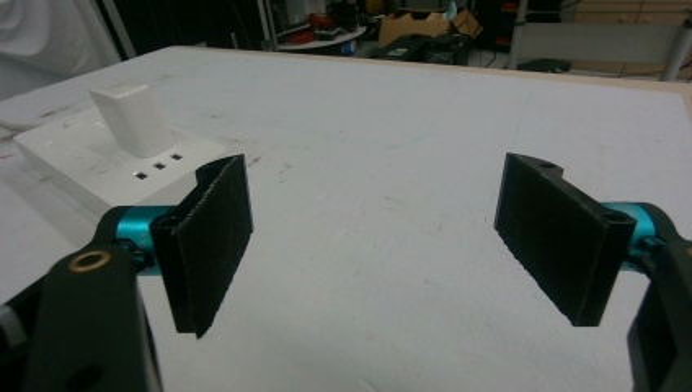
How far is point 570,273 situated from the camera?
77mm

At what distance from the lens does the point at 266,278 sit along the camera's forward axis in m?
0.199

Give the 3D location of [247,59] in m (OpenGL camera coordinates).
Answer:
(-0.158, 0.218, -0.568)

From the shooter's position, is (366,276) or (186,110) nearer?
(366,276)

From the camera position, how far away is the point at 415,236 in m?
0.216

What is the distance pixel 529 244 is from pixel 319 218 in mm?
159

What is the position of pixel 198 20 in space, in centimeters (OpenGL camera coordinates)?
(-60.5, 71.6, -144.5)

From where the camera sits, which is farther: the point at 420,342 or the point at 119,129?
the point at 119,129

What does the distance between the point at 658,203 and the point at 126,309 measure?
0.282 m

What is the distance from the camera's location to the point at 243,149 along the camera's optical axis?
32.4cm

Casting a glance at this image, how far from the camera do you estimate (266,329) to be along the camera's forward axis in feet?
0.569

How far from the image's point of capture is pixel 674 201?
0.219 meters

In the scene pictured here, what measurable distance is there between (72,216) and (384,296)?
242 mm

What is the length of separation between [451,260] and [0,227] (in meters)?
0.321

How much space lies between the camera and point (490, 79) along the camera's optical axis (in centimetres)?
40.6

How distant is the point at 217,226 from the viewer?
88 mm
